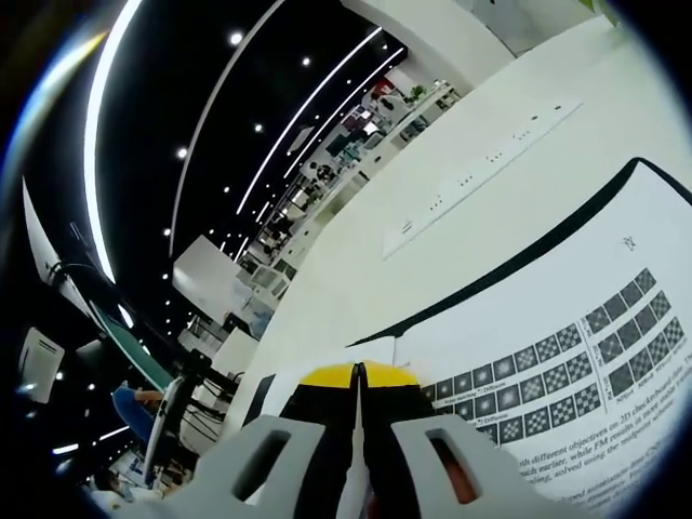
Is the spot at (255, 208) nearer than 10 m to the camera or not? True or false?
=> True.
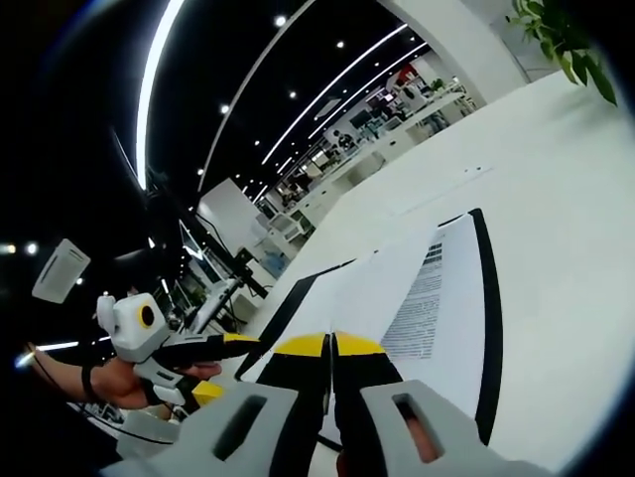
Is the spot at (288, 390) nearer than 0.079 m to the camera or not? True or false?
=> True.
